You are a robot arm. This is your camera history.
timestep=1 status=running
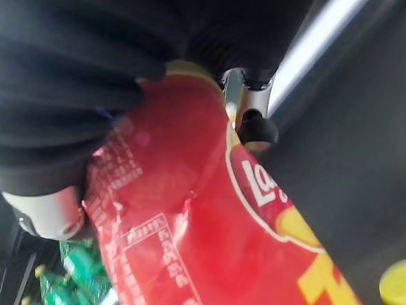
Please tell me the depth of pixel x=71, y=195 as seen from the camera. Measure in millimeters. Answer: 72
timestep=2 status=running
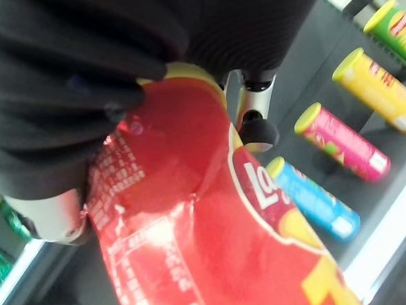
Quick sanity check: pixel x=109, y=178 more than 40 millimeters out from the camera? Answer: Yep
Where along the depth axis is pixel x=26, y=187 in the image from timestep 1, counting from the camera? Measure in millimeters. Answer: 61
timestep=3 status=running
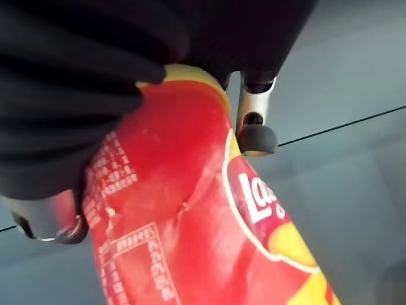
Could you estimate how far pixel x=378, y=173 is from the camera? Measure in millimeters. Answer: 256
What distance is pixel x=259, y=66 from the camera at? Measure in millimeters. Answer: 88
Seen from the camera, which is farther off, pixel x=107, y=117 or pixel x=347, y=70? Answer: pixel x=347, y=70
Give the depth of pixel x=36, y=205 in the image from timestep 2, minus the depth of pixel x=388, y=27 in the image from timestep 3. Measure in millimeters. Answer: -230
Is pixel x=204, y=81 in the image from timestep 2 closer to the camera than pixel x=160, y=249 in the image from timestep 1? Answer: Nope
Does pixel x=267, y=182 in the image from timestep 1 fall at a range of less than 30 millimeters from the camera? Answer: Nope
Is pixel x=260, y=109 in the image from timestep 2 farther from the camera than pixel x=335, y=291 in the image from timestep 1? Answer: Yep
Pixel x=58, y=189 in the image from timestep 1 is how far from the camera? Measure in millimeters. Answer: 66
